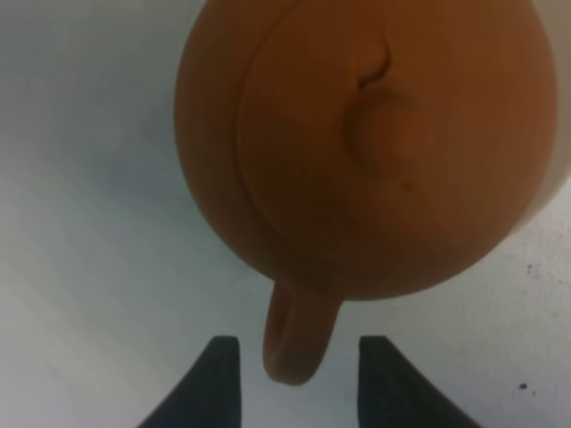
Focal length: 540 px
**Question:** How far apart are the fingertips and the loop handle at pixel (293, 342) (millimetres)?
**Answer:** 7 millimetres

